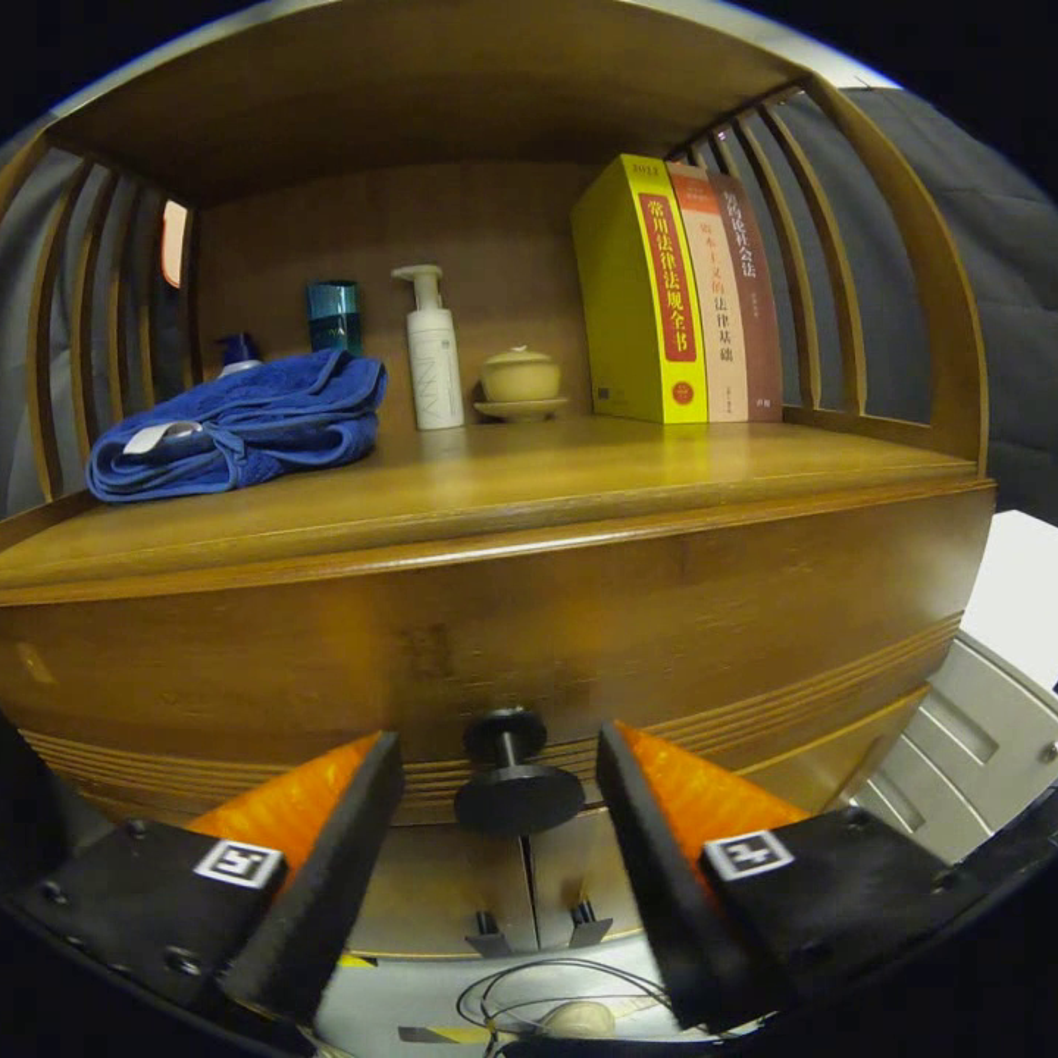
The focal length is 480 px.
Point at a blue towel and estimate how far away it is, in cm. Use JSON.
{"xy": [284, 416], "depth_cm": 24.1}
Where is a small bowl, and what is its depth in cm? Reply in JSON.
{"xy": [519, 372], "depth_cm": 42.4}
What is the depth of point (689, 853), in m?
0.07
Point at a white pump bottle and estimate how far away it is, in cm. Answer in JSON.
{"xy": [428, 321], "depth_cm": 42.9}
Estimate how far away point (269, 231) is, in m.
0.40
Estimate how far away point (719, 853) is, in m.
0.06
